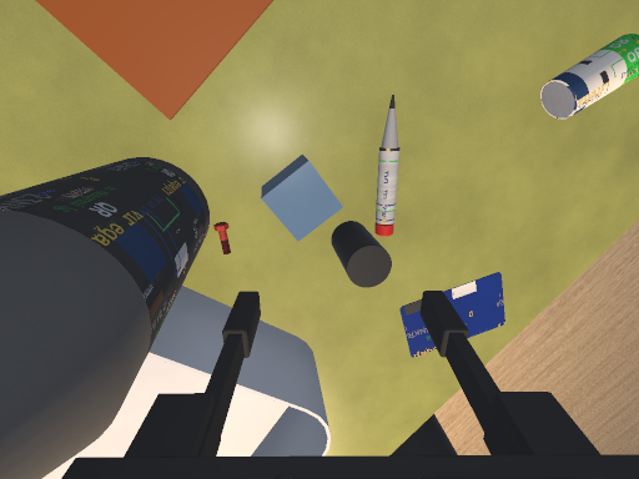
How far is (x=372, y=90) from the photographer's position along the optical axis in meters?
0.190

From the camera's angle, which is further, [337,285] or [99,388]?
[337,285]

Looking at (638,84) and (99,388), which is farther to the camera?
(638,84)

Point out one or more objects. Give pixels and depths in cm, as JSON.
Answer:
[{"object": "battery", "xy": [592, 77], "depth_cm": 18.3}, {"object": "bolt", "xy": [224, 236], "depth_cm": 20.1}, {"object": "marker", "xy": [387, 176], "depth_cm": 19.8}, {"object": "cube", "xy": [300, 197], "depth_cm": 17.3}, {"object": "card", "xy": [471, 304], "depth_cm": 25.9}, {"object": "bottle", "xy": [86, 299], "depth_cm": 7.2}]

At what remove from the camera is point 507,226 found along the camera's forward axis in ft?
0.784

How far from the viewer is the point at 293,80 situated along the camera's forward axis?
0.182 metres

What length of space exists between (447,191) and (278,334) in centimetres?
15.7

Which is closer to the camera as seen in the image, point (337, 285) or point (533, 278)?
point (337, 285)

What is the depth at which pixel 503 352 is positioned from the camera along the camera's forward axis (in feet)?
4.805

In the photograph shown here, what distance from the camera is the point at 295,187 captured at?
171mm

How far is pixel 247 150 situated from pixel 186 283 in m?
0.098

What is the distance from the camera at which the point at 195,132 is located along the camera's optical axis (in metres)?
0.183

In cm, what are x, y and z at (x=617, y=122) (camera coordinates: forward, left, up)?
(22.3, -20.9, 8.2)

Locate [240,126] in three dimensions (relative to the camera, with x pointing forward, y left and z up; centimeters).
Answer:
(18.6, 4.6, 6.6)

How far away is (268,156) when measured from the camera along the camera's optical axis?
0.636ft

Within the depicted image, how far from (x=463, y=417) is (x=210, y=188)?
1834mm

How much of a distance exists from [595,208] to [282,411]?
0.970ft

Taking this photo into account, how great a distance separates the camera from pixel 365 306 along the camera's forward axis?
0.244m
